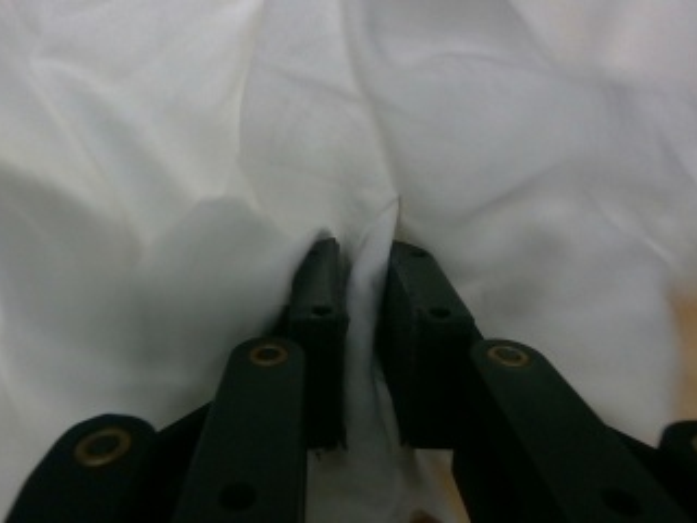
Operator: For my depth test, please say which of the spot at pixel (536, 402) and the spot at pixel (482, 236) is the farther object.
Robot: The spot at pixel (482, 236)
Operator: Tell me the distance from the camera to the spot at pixel (458, 129).
Robot: About 163 mm
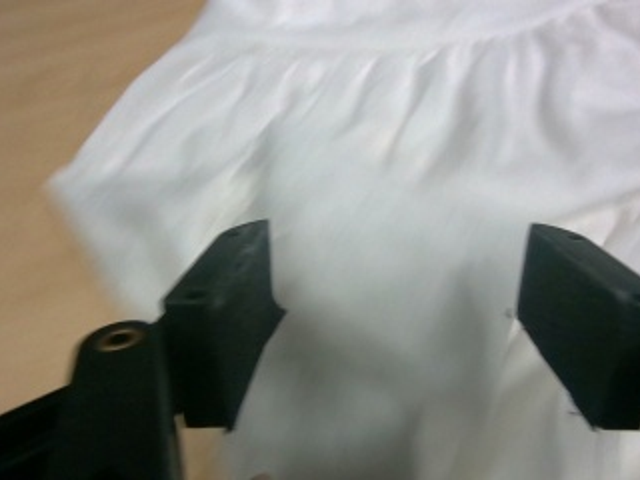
Operator: For my depth test, please say which of the spot at pixel (455, 331) and the spot at pixel (129, 205) is the farther object.
Robot: The spot at pixel (129, 205)
Operator: Tell me the distance from the camera to the spot at pixel (575, 141).
Robot: About 235 mm
